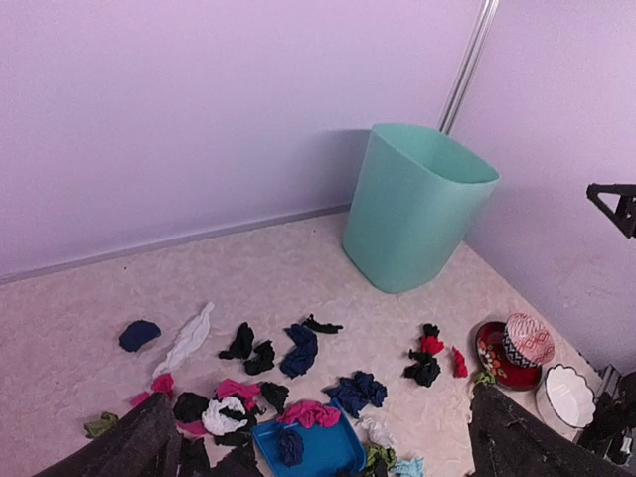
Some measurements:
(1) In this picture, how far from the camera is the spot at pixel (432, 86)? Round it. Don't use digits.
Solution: seventy-eight centimetres
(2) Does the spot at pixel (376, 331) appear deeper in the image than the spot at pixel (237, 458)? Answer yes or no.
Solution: yes
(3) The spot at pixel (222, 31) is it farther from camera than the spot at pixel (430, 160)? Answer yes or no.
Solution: no
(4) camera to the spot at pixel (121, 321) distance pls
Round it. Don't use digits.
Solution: forty-six centimetres
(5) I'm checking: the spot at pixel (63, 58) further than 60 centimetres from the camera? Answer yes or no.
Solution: no
